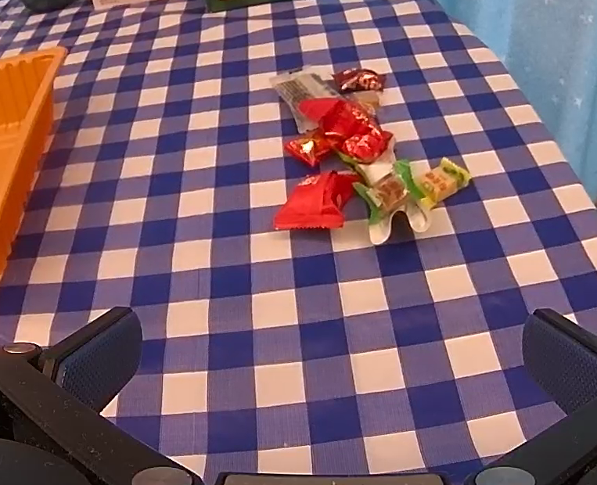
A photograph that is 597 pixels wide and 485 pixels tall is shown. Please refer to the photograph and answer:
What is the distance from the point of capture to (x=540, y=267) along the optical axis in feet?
1.198

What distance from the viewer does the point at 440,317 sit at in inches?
13.80

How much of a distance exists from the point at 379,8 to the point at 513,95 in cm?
21.7

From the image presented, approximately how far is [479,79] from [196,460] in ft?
1.368

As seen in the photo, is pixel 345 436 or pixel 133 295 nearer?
pixel 345 436

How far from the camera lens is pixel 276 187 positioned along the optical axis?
0.450m

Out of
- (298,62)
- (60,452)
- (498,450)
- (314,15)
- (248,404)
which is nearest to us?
(60,452)

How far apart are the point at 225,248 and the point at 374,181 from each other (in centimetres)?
11.4

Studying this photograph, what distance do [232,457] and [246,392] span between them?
42mm

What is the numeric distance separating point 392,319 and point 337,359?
0.141 feet

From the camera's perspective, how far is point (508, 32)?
3.226 feet

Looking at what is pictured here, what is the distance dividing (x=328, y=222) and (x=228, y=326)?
9.8 cm

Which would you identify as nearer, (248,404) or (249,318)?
(248,404)

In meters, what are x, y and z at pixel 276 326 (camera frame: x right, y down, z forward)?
(-0.014, 0.052, 0.361)

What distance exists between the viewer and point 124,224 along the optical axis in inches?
17.35

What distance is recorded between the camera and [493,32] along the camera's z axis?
3.246ft

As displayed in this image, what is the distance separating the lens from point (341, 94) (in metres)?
0.529

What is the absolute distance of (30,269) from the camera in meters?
0.414

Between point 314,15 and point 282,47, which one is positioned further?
point 314,15

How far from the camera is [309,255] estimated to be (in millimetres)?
399

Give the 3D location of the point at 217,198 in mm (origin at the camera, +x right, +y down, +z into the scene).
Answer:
(-63, -33, 450)

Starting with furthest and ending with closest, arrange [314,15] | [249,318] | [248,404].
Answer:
[314,15] > [249,318] > [248,404]

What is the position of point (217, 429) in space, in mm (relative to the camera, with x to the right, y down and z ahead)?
(-46, 105, 316)
